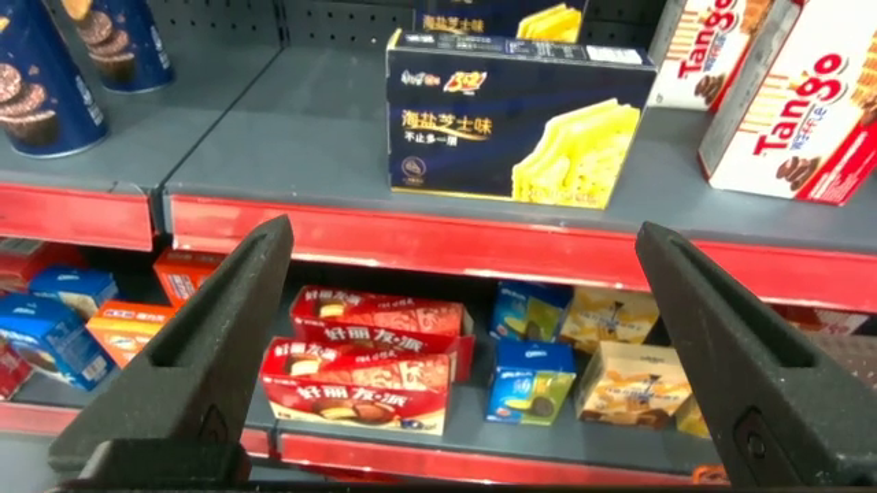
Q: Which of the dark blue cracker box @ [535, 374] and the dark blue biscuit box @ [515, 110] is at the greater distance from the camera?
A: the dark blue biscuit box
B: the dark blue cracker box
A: B: the dark blue cracker box
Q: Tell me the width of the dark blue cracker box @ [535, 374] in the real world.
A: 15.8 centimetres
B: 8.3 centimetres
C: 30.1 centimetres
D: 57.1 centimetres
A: B: 8.3 centimetres
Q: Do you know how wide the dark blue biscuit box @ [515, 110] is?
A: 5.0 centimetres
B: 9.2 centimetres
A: B: 9.2 centimetres
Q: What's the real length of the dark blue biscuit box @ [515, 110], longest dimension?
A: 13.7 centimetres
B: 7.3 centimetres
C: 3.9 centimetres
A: A: 13.7 centimetres
